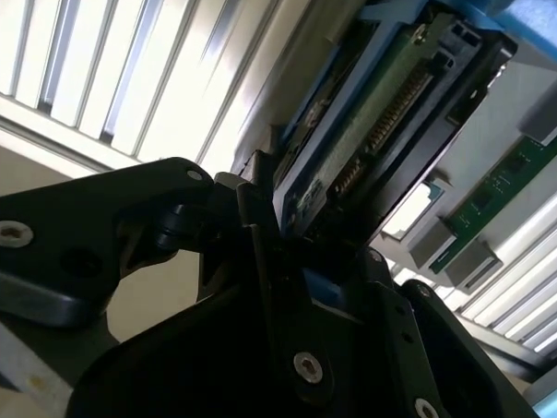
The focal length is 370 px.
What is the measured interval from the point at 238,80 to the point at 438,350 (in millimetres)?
187

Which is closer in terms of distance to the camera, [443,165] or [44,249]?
[44,249]

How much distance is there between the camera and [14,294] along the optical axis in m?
0.060

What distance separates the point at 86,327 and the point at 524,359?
416mm

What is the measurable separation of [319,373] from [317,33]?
188 millimetres

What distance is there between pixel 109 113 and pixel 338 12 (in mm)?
158

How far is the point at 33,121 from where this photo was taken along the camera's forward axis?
0.799ft

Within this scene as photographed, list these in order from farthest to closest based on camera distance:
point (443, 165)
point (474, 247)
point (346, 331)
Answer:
1. point (474, 247)
2. point (443, 165)
3. point (346, 331)

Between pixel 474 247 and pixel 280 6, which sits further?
pixel 474 247

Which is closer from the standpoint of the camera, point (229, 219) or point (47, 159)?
point (229, 219)

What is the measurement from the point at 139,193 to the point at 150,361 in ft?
0.143

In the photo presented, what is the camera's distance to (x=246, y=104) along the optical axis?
0.767ft

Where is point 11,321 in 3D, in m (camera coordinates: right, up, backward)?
(-0.045, -0.019, -0.061)

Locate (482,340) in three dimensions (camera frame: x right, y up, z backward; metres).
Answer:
(0.193, -0.123, -0.341)

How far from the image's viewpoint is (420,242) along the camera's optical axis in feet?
0.884

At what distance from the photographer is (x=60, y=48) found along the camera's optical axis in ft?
0.721

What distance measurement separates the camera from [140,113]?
239mm

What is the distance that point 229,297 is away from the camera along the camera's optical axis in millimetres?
83

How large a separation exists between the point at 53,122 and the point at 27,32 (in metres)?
0.055

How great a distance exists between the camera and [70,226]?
7.3 centimetres

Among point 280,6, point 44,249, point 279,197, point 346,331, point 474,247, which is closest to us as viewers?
point 44,249

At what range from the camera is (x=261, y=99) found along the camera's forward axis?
229 mm

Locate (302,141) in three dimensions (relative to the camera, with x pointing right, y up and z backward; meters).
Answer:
(0.010, 0.029, -0.156)
